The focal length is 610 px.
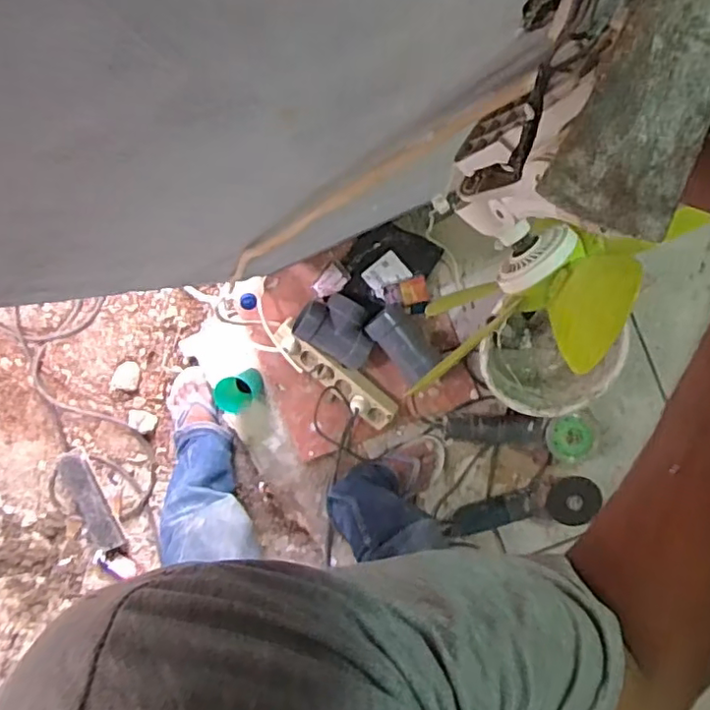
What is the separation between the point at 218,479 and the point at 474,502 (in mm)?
526

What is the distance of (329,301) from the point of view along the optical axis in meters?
1.137

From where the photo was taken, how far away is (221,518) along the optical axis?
3.018ft

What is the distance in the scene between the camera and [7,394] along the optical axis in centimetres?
130.1

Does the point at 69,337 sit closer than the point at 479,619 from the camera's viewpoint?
No

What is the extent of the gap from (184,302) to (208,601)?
109.2cm

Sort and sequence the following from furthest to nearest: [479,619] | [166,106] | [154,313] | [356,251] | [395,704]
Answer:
[154,313], [356,251], [479,619], [395,704], [166,106]

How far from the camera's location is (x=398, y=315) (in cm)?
115.4

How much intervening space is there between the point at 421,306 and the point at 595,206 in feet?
3.171

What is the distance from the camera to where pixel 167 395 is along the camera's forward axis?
51.09 inches

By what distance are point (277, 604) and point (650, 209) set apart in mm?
189

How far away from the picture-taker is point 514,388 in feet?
3.441

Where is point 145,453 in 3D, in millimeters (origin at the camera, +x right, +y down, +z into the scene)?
(-473, 223, 1366)

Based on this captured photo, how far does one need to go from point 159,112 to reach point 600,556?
282mm

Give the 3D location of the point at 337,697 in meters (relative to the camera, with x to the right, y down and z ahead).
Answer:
(-0.006, 0.116, 0.205)

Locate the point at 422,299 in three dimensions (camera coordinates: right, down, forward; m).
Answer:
(0.129, -0.107, 1.164)

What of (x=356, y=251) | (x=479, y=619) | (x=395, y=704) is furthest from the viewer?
(x=356, y=251)

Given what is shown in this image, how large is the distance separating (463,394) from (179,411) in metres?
0.596

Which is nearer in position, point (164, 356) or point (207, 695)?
point (207, 695)

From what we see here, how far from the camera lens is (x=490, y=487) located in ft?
4.125

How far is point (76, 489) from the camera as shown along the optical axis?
136.4cm

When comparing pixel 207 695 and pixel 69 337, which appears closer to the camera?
pixel 207 695

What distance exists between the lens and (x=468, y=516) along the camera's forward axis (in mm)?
1271
